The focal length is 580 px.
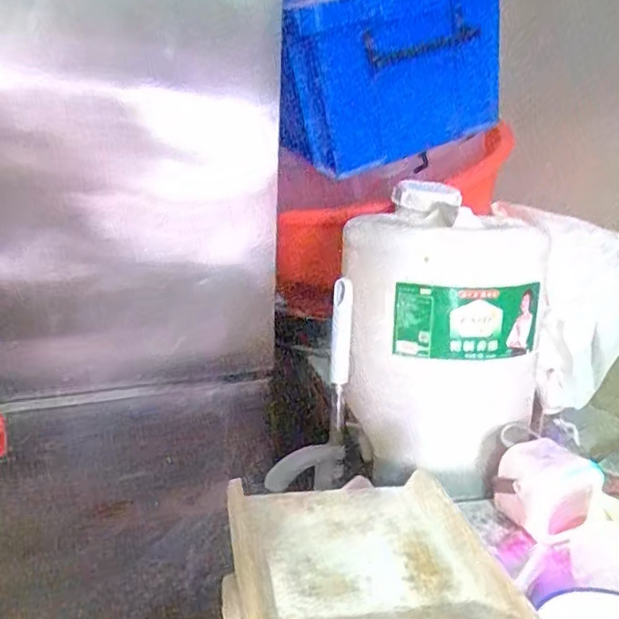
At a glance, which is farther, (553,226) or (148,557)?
(553,226)

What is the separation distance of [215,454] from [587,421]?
2.113 feet

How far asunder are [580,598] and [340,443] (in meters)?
0.346

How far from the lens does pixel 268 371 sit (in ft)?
2.967

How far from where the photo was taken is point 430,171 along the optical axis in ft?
3.344

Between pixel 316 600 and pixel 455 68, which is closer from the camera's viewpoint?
pixel 316 600

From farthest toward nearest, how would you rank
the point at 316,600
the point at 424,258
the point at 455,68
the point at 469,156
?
the point at 469,156
the point at 455,68
the point at 424,258
the point at 316,600

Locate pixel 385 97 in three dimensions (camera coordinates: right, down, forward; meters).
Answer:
(0.122, -0.339, 0.934)

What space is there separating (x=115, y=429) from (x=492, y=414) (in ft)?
1.683

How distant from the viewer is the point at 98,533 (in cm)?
85.1

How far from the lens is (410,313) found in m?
0.690

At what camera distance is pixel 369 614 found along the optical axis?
451 millimetres

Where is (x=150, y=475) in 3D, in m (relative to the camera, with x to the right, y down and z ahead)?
(-0.235, 0.246, 0.864)

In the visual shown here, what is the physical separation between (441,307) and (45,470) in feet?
1.871

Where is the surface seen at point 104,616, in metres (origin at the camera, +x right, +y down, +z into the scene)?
(-0.305, 0.456, 0.866)

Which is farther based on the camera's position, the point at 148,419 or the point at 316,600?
the point at 148,419

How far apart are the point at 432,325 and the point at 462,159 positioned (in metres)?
0.475

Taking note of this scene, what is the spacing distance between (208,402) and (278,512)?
330mm

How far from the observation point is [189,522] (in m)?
0.894

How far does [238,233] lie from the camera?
1.317m

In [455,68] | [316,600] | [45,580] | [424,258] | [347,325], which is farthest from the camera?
[455,68]

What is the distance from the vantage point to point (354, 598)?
1.527ft

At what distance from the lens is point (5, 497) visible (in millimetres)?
785
